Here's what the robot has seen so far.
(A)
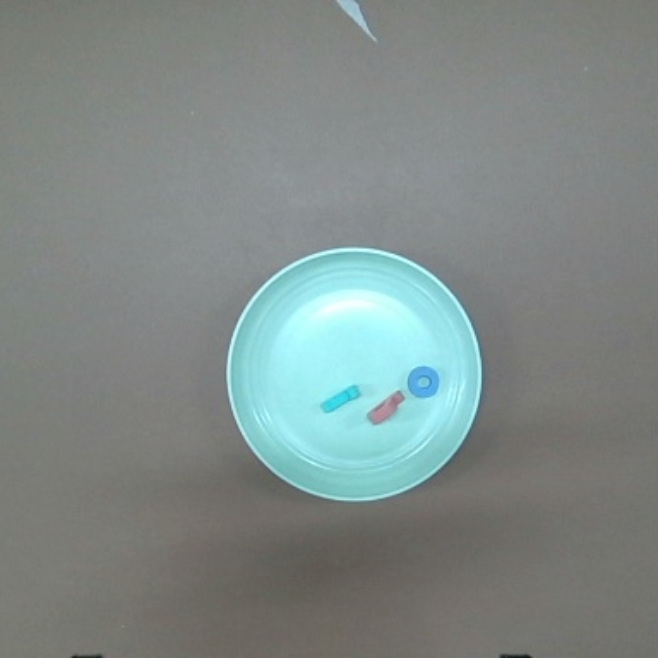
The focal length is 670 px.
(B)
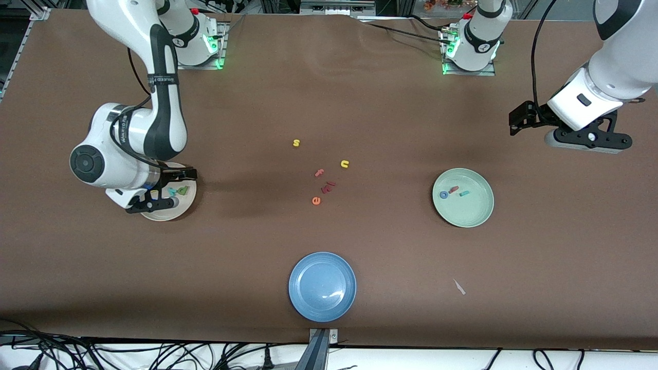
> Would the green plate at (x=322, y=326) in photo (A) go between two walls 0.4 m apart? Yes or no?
Yes
